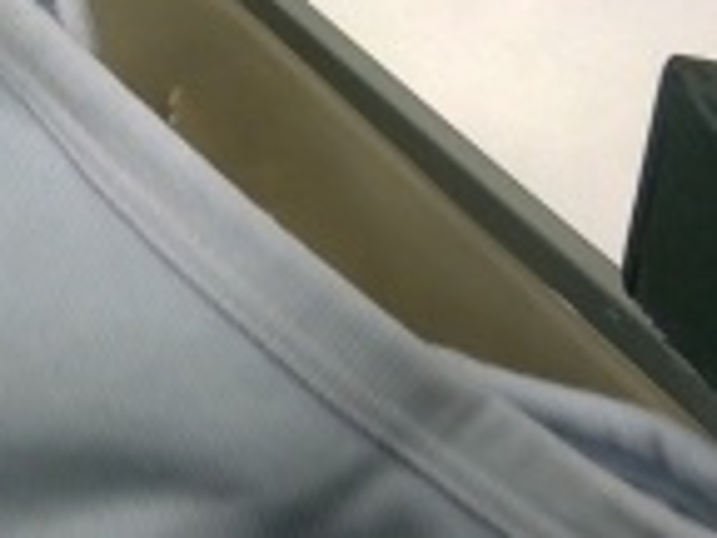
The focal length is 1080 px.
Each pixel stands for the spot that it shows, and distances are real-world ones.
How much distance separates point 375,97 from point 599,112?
0.392ft

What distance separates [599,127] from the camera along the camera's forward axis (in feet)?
0.950

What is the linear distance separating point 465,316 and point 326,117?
45 mm

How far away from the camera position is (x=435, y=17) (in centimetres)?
31.5

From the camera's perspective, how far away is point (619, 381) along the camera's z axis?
0.575 feet

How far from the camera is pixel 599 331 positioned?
0.172 m

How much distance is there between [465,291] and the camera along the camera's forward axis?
201 millimetres

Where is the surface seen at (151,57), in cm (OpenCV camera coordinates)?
(-4.7, -4.8, 24.1)

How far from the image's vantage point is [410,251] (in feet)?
0.692

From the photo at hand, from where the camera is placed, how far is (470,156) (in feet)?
0.584

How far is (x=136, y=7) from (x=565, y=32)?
0.425 ft

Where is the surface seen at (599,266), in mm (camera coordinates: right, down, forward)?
(34, -1, 166)

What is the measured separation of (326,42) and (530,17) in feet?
0.432

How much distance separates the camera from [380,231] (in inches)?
8.58

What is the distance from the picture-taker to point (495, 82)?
11.82 inches

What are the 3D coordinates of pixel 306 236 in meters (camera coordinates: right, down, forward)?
(-0.013, -0.008, 0.256)
